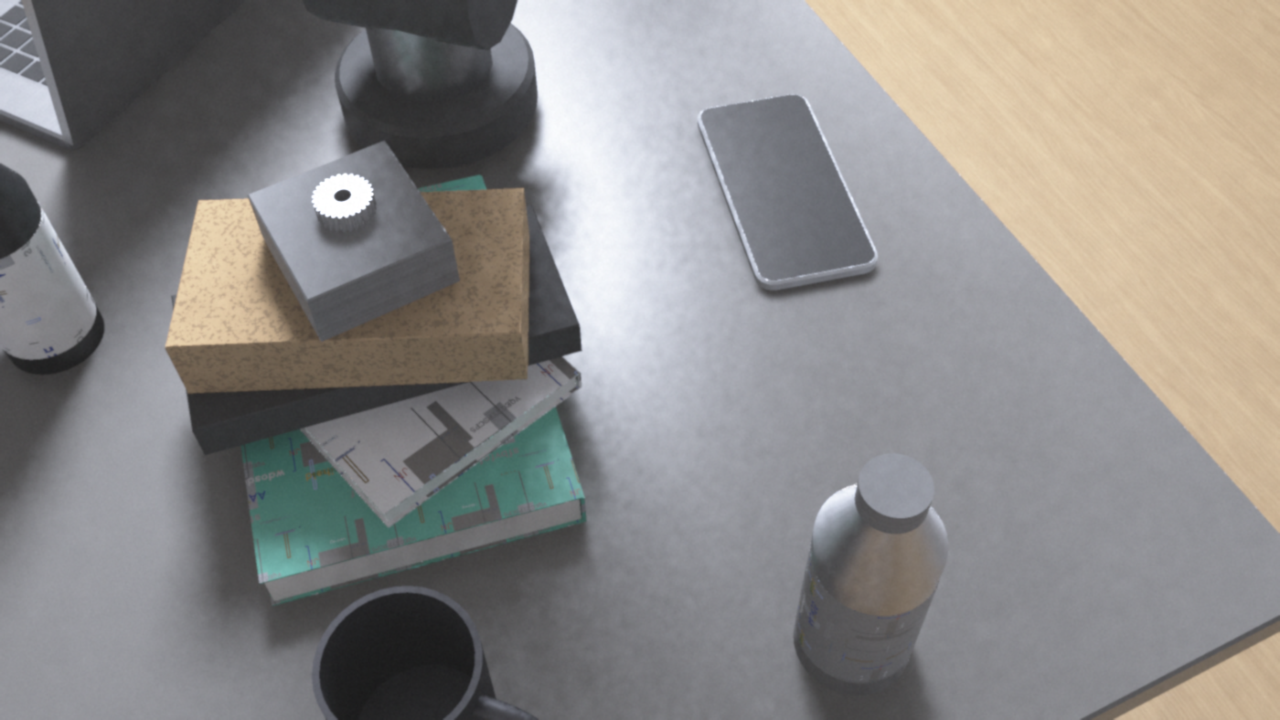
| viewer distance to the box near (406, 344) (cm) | 61 |
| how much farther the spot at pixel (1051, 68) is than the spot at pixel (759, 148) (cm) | 139 |
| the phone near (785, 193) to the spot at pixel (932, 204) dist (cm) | 9 |
